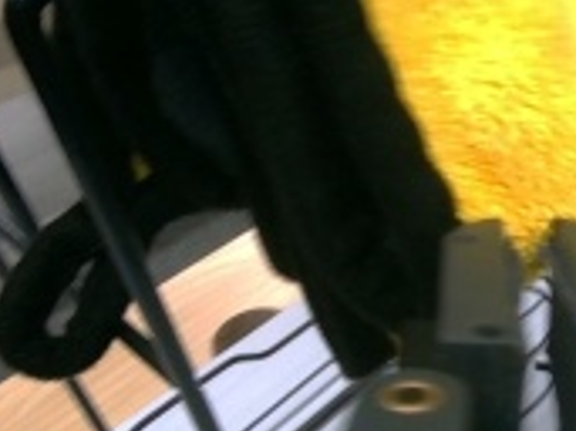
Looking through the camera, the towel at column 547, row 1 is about fourteen centimetres away.
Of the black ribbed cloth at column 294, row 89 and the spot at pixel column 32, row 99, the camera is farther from the spot at pixel column 32, row 99.
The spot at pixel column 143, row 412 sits thirty-nine centimetres from the camera.
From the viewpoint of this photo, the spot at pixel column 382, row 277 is eleven centimetres away.
